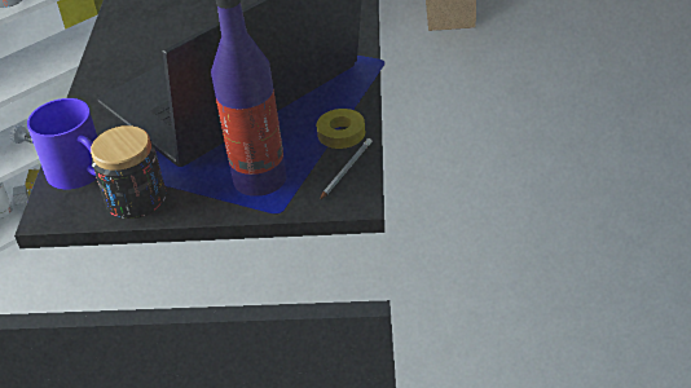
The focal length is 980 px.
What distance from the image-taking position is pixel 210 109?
1.369m

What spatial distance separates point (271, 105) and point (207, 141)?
17.8 cm

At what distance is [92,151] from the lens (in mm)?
1283

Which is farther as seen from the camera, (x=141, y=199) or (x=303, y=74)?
(x=303, y=74)

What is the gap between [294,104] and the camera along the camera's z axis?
1499mm

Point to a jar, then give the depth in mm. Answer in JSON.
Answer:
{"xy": [128, 172], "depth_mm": 1275}

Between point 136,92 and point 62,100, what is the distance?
0.545ft

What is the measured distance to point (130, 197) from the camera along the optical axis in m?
1.300

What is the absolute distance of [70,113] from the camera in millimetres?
1406

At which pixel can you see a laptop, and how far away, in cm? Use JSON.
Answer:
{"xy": [285, 31], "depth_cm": 138.1}

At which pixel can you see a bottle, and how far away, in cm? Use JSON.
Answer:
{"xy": [246, 102], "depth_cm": 124.2}

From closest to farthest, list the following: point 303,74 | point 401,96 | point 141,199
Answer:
1. point 141,199
2. point 303,74
3. point 401,96

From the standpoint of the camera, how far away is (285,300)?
2.370 metres

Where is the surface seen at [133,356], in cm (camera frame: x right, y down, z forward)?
(-21.2, 16.3, 97.8)

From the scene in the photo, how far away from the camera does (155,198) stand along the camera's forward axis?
4.350 feet

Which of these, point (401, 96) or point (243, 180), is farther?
point (401, 96)

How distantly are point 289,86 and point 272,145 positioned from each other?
0.627ft

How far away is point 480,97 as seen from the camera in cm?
291.1

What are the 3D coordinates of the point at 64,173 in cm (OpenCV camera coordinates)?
(-39.8, -2.8, 137.2)

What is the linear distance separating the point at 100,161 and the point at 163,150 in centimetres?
16.2
